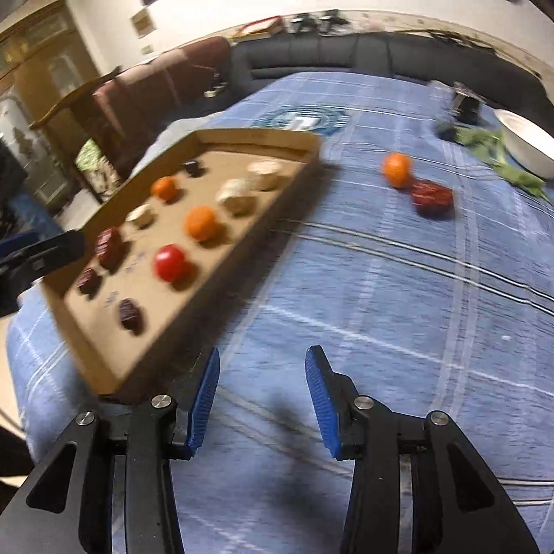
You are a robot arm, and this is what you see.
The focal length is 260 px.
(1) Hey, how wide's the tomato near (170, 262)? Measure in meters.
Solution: 0.029 metres
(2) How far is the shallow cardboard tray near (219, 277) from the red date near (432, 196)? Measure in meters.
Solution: 0.186 metres
